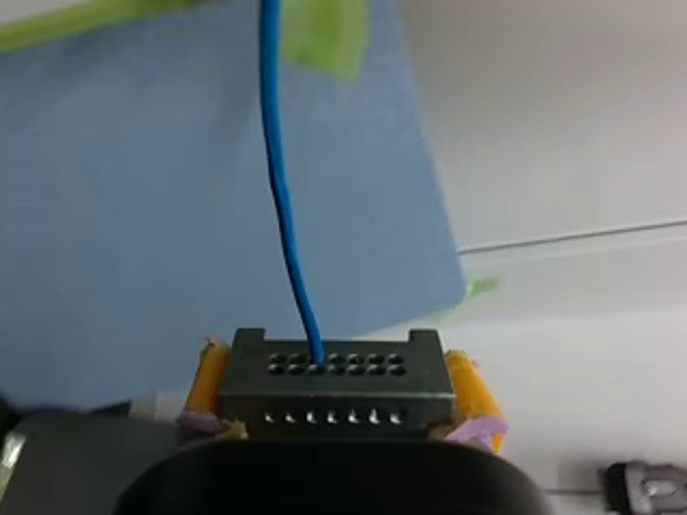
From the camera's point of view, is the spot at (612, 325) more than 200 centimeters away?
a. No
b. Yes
a
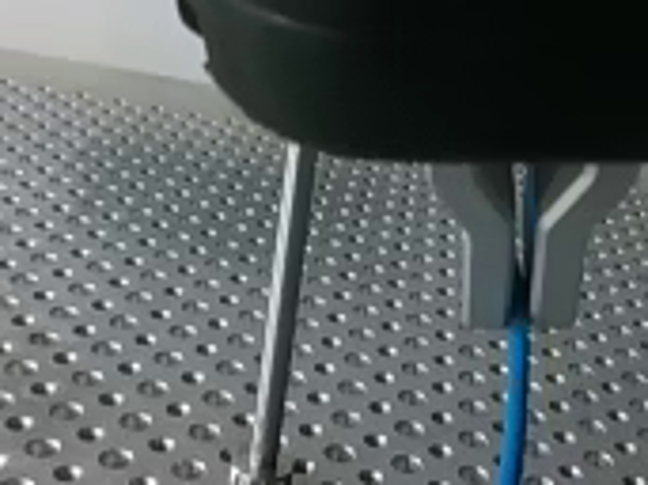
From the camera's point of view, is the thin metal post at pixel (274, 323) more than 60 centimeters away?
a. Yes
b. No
b
